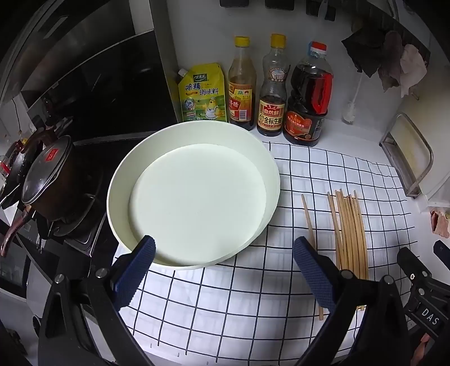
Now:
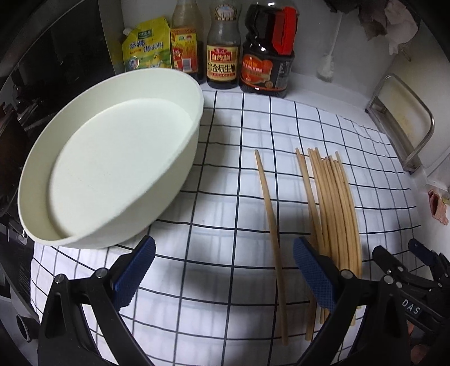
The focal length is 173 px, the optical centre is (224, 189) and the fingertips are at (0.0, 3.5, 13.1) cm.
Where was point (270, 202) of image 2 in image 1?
[312, 231]
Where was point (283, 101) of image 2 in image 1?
[317, 151]
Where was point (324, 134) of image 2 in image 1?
[347, 177]
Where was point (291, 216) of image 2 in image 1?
[324, 239]
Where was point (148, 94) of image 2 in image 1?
[214, 142]
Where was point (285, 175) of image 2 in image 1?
[320, 211]
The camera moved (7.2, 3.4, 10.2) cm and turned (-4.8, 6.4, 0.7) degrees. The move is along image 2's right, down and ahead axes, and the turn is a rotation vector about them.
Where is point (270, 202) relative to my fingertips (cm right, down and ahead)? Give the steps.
Match in image 1: (312, 231)
Lens distortion: too large to triangulate
Depth by eye ≈ 18.9 cm
Right of the camera ≈ 5.2 cm
Down from the camera ≈ 1.5 cm
From the fingertips = (right, down, depth) - fingertips = (5.2, 1.5, 18.9) - (0.0, 3.5, 13.1) = (5.2, -2.0, 5.8) cm
Would closing now pinch that exact spot? no
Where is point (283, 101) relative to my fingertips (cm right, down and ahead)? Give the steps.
Match in image 1: (317, 151)
Lens distortion: too large to triangulate
Depth by eye ≈ 26.1 cm
Right of the camera ≈ 10.2 cm
Down from the camera ≈ -15.2 cm
From the fingertips = (right, down, depth) - fingertips = (10.2, -15.2, 26.1) - (0.0, 3.5, 13.1) = (10.2, -18.7, 13.0) cm
Would closing now pinch that exact spot? no
